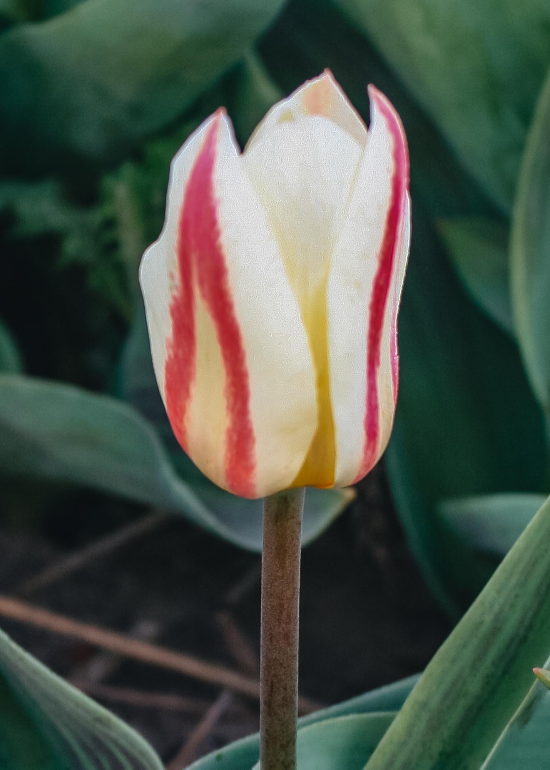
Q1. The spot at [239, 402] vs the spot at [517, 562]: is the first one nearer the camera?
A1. Yes.

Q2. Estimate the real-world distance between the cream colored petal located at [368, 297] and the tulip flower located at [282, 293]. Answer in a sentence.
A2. Measured point to point, the cream colored petal located at [368, 297] and the tulip flower located at [282, 293] are 0.6 in apart.

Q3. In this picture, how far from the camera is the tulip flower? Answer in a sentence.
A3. The range from the camera to the tulip flower is 8.3 in.

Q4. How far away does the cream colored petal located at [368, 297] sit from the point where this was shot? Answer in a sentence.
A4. The image puts the cream colored petal located at [368, 297] at a depth of 8.6 in.

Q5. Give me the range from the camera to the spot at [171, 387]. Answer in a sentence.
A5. Relative to the camera, the spot at [171, 387] sits at a depth of 9.0 in.

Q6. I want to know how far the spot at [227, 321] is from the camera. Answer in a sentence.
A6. The spot at [227, 321] lies at roughly 8.4 in from the camera.

